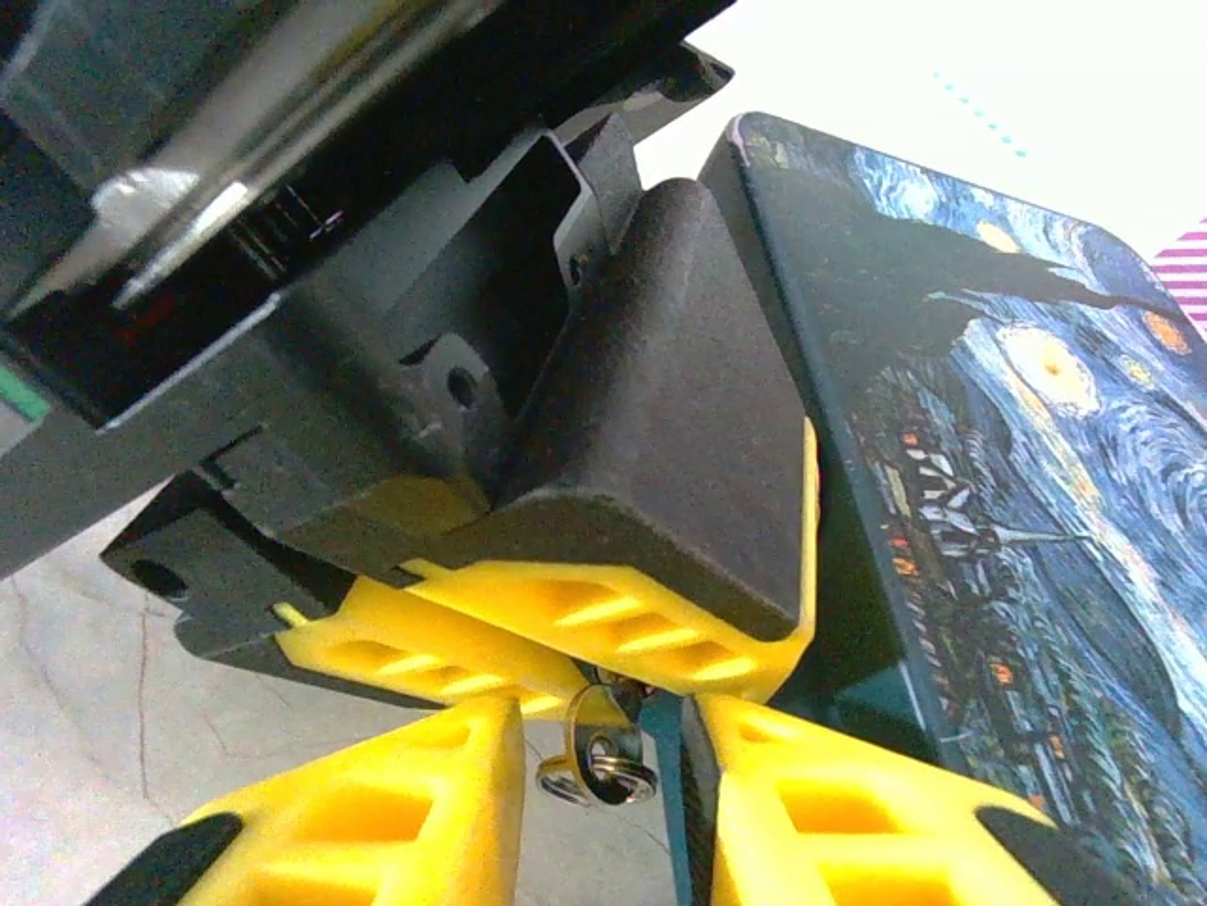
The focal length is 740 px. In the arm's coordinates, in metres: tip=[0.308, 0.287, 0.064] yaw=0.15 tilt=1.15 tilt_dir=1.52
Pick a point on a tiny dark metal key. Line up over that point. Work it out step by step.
Tiny dark metal key: at (604, 759)
Where the gripper would land: (606, 735)
Offset right in the image: about 0.001 m
Offset up in the image: about -0.002 m
Image right, in the arm's axes = (cos(yaw), sin(yaw)) = (cos(0.15), sin(0.15)) = (0.989, 0.149)
Image up, in the arm's axes = (-sin(yaw), cos(yaw)) = (-0.149, 0.989)
Move = offset right * image right + offset up * image up = 0.001 * (0.989, 0.149) + (-0.002) * (-0.149, 0.989) = (0.001, -0.002) m
Goal = tip + move = (0.308, 0.287) + (0.001, -0.002) = (0.309, 0.285) m
Distance to move = sqrt(0.001^2 + (-0.002)^2) = 0.002 m
Lined up before moving (within 0.02 m)? 0.002 < 0.02, so yes
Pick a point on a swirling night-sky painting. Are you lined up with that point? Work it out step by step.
Swirling night-sky painting: at (983, 489)
Where the gripper would land: (606, 735)
Offset right in the image: about 0.056 m
Offset up in the image: about 0.039 m
Image right, in the arm's axes = (cos(yaw), sin(yaw)) = (cos(0.15), sin(0.15)) = (0.989, 0.149)
Image up, in the arm's axes = (-sin(yaw), cos(yaw)) = (-0.149, 0.989)
Move = offset right * image right + offset up * image up = 0.056 * (0.989, 0.149) + 0.039 * (-0.149, 0.989) = (0.050, 0.047) m
Goal = tip + move = (0.308, 0.287) + (0.050, 0.047) = (0.358, 0.334) m
Distance to move = sqrt(0.050^2 + 0.047^2) = 0.069 m
Lined up (within 0.02 m)? 0.069 >= 0.02, so no
